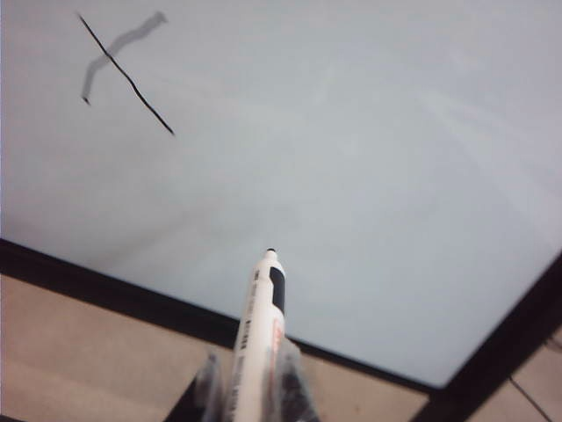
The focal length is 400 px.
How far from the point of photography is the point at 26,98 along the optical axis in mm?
315

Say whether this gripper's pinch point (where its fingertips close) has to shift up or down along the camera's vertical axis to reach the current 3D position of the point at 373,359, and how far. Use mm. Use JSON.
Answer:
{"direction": "down", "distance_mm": 109}

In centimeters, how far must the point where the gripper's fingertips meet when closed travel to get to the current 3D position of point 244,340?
1.4

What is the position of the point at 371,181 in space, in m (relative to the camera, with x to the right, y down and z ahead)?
(0.065, -0.022, 0.304)

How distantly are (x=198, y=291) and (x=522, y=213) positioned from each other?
0.280 meters

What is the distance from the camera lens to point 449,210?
1.012ft

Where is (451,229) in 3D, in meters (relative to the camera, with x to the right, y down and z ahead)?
(0.131, 0.015, 0.316)

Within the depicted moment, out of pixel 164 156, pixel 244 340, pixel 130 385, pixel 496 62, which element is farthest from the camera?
pixel 130 385

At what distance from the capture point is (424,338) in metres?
0.372

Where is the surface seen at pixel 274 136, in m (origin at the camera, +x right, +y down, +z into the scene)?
(-0.009, -0.054, 0.297)

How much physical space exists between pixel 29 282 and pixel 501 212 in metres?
0.404

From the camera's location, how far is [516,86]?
0.262 meters

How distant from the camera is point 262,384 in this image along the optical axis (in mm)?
93

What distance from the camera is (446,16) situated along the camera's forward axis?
9.77 inches

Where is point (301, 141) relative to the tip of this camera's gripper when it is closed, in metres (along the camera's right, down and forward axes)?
(0.020, -0.088, 0.200)

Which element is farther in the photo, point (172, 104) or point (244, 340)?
point (172, 104)

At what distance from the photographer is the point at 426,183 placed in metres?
0.300

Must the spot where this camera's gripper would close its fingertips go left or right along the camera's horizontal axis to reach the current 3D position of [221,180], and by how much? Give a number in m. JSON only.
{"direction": "left", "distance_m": 0.043}

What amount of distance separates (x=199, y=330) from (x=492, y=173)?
0.285 metres

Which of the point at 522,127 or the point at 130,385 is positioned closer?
the point at 522,127

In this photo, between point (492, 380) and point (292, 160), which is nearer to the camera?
point (292, 160)

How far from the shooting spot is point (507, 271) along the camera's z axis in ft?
1.078

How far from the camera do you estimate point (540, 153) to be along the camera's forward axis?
280mm

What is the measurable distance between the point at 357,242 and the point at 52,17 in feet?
0.931

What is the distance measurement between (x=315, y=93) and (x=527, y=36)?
0.443 feet

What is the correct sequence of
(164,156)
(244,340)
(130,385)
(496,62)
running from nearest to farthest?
(244,340), (496,62), (164,156), (130,385)

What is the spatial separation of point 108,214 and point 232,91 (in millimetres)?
160
